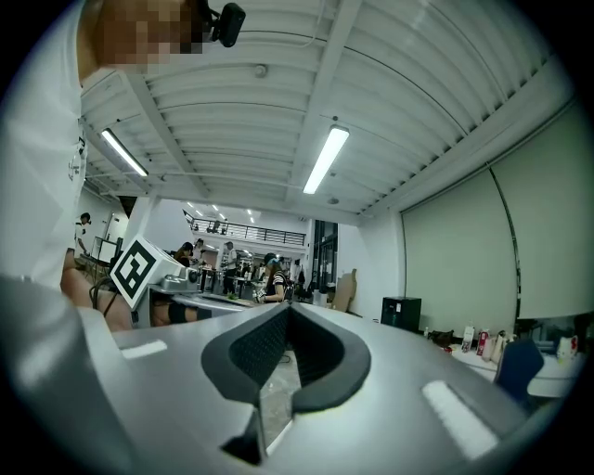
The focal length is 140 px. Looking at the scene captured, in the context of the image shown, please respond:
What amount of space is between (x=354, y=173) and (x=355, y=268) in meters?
2.501

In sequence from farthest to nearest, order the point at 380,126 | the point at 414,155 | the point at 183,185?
the point at 183,185 > the point at 414,155 > the point at 380,126

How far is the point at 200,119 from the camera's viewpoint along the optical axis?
1.309 metres

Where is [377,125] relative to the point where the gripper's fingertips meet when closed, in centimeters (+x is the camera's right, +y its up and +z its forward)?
(98.0, 134.2, 115.7)

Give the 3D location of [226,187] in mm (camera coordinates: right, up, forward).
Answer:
(-1541, 1076, 2934)

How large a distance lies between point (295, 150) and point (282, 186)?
3.276 feet

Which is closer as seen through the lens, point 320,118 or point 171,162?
point 320,118

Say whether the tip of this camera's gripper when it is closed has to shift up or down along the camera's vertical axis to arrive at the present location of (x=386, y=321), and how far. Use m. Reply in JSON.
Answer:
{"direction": "down", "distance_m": 1.182}

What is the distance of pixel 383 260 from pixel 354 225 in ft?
4.429

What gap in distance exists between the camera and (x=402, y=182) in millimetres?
2108

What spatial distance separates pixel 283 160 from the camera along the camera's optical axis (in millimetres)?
2072

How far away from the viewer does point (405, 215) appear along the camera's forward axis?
2.405 m

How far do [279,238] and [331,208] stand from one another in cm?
255.2

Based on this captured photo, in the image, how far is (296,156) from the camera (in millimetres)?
1816

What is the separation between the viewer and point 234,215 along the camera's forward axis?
15.530 ft

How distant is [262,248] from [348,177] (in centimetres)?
381.0

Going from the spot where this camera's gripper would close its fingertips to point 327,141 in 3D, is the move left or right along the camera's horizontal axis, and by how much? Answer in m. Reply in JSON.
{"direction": "right", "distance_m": 0.339}

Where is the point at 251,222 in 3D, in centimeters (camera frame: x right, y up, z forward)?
(-159.2, 47.0, 499.5)

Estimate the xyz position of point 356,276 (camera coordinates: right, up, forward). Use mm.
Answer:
(1644, -1085, 3453)

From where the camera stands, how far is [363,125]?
4.293 feet

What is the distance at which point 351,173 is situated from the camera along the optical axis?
2155 millimetres

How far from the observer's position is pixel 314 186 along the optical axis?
2.069 metres

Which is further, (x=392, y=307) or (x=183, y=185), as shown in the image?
(x=183, y=185)

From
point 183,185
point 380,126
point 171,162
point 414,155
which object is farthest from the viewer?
point 183,185

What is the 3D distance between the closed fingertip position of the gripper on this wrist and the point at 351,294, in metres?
3.857

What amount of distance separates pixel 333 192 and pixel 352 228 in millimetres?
1710
